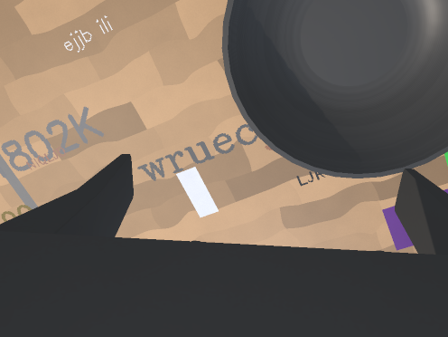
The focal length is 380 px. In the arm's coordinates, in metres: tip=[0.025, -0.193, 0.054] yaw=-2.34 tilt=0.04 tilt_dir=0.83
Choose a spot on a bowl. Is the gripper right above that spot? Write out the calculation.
Bowl: pixel (373, 40)
Going straight down, the gripper lands at: (264, 101)
Gap right in the image ≈ 0.064 m
Gap up in the image ≈ 0.036 m
Image right, in the arm's axes = (cos(yaw), sin(yaw)) = (cos(-2.34), sin(-2.34)) = (-0.696, -0.718)
Image up, in the arm's axes = (-sin(yaw), cos(yaw)) = (0.718, -0.696)
Move = gap right × image right + gap up × image up = 0.064 × (-0.696, -0.718) + 0.036 × (0.718, -0.696) = (-0.019, -0.071) m
Goal = tip + move = (0.025, -0.193) + (-0.019, -0.071) = (0.006, -0.264) m
Distance to move = √((-0.019)² + (-0.071)²) = 0.073 m
Lined up (within 0.02 m)? 0.073 ≥ 0.02, so no
